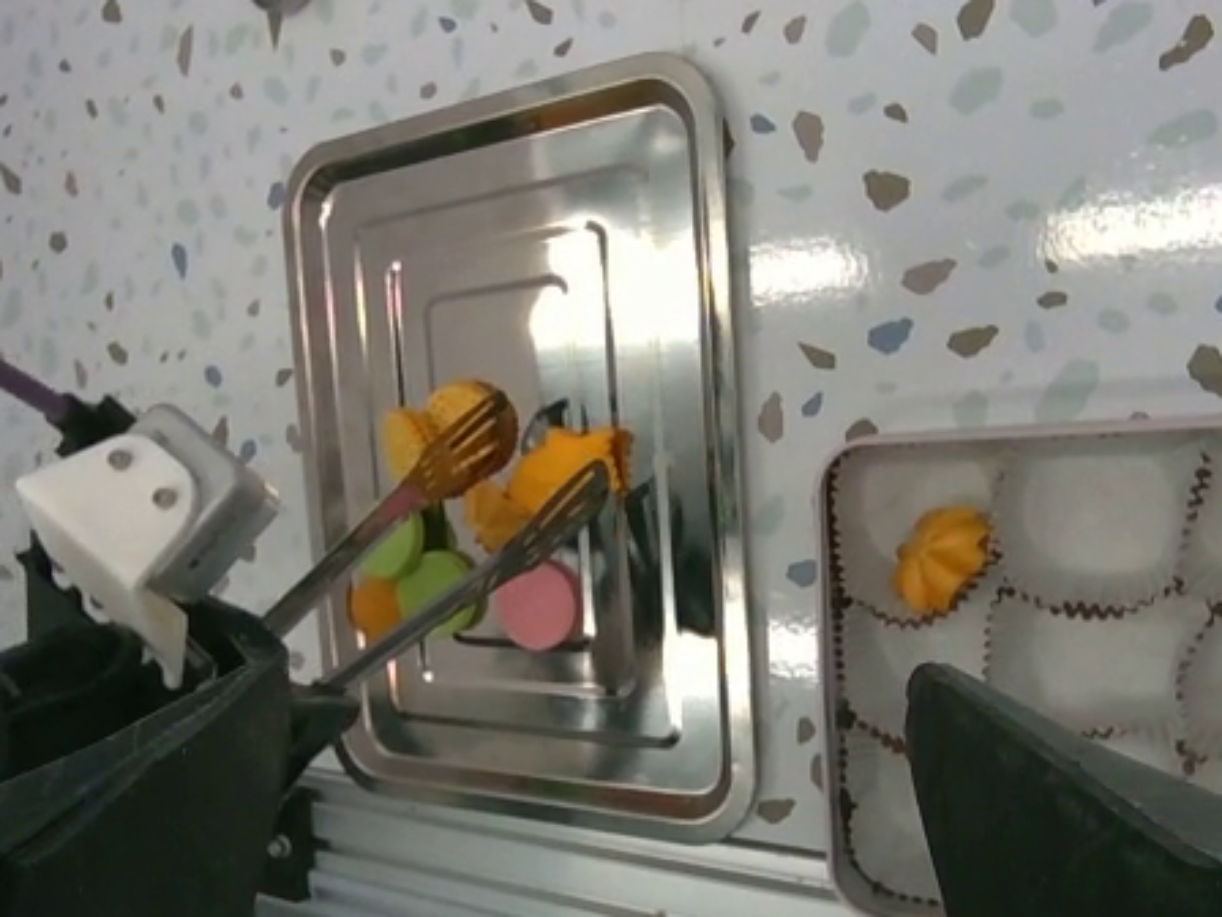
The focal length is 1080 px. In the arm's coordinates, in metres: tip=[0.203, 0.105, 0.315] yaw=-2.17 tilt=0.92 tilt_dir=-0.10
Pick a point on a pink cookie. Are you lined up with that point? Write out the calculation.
Pink cookie: pixel (538, 604)
Spot straight below the gripper: (1015, 541)
Gap right in the picture ≈ -0.222 m
Gap up in the picture ≈ -0.042 m
Picture right, in the arm's axes = (cos(yaw), sin(yaw)) = (cos(-2.17), sin(-2.17)) = (-0.564, -0.826)
Picture up, in the arm's axes = (-sin(yaw), cos(yaw)) = (0.826, -0.564)
Move = gap right × picture right + gap up × picture up = -0.222 × (-0.564, -0.826) + (-0.042) × (0.826, -0.564) = (0.091, 0.207) m
New position = tip + move = (0.203, 0.105) + (0.091, 0.207) = (0.294, 0.312) m
Length of the move = √(0.091² + 0.207²) = 0.226 m
Lined up (within 0.02 m)? 0.226 ≥ 0.02, so no
